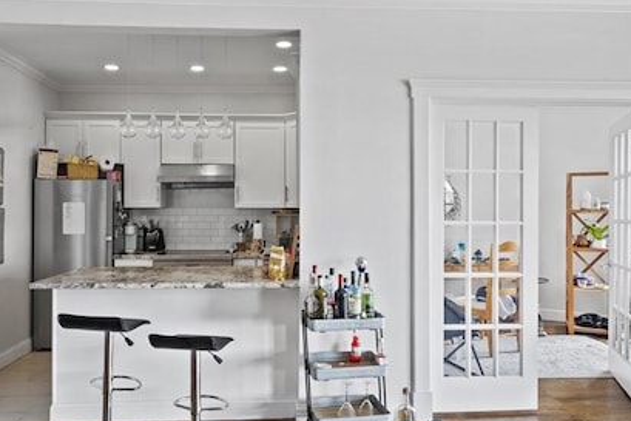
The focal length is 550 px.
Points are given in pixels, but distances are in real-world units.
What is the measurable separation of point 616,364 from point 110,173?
15.8ft

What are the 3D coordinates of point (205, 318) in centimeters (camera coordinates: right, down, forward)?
(-70, 69, 350)

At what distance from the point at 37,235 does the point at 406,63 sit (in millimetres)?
3736

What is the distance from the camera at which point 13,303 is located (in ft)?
15.6

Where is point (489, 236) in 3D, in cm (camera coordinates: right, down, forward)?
(116, 18, 372)

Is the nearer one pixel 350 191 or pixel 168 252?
pixel 350 191

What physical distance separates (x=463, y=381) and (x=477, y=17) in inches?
92.2

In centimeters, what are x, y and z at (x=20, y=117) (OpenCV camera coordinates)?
(-270, -85, 497)

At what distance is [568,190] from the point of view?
6.67 m

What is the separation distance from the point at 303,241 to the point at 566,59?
2.04 m

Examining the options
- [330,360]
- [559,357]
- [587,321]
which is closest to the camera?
[330,360]

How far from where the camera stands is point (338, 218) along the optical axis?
3.45 m

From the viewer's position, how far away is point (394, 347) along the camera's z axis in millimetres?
3481

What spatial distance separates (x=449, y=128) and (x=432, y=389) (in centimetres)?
170

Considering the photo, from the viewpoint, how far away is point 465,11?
353 centimetres

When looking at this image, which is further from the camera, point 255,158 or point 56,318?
point 255,158

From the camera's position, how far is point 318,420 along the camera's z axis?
301 cm

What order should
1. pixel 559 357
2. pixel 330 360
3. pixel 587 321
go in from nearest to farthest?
pixel 330 360 → pixel 559 357 → pixel 587 321

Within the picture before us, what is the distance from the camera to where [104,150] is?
5621 millimetres

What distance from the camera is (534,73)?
358 cm

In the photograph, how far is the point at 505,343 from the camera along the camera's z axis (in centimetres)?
386

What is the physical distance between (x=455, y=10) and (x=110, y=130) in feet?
12.0
